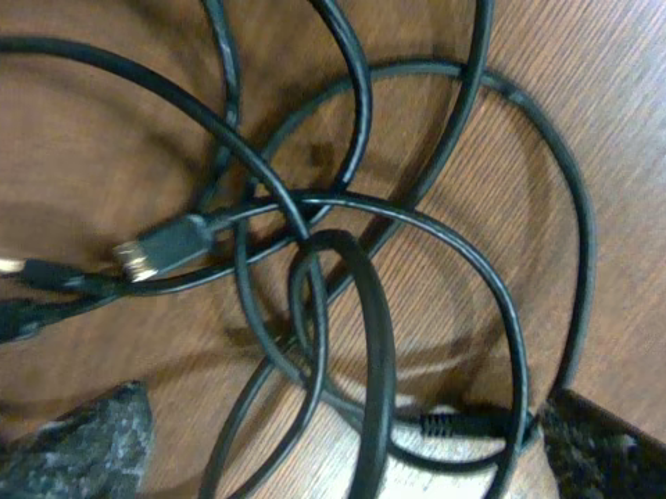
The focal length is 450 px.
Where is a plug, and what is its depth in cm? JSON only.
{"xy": [179, 241], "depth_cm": 14.3}
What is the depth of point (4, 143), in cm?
15.3
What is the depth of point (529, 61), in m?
0.153
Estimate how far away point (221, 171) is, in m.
0.158
